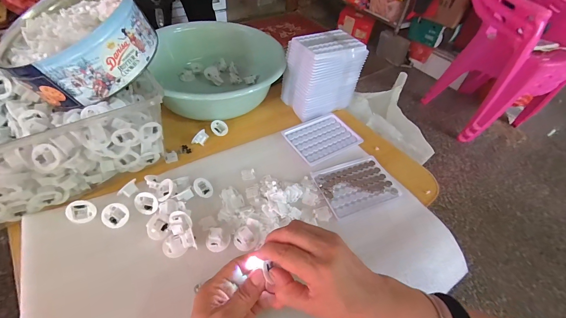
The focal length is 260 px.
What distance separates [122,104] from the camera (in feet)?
1.230

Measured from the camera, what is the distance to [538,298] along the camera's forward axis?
107.7 centimetres

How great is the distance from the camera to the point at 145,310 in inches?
11.98

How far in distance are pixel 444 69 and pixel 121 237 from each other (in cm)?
248.9

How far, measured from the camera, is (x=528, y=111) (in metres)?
1.916

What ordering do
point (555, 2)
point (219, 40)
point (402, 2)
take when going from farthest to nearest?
point (402, 2) > point (555, 2) > point (219, 40)

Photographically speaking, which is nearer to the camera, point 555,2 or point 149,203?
point 149,203

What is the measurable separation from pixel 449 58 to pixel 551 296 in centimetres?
170.5

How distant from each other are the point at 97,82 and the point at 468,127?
6.481ft

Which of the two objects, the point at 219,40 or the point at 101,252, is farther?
the point at 219,40

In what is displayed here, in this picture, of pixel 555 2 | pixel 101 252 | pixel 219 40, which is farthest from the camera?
pixel 555 2

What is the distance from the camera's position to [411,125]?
2.191 feet

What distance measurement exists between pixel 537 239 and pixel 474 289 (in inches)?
20.50

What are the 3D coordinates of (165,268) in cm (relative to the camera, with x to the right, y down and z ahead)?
(-15.0, 14.0, 33.4)

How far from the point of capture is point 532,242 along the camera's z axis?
4.160 feet

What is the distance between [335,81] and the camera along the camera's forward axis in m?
0.522

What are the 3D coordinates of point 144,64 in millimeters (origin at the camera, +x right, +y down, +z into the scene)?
(-197, -134, 373)

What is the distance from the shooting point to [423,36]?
2.118 meters

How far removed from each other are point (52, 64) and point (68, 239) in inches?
8.44

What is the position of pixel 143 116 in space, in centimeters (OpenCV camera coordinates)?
(-21.4, -6.5, 40.2)

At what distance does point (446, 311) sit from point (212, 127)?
429mm

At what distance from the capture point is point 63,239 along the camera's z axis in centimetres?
32.8
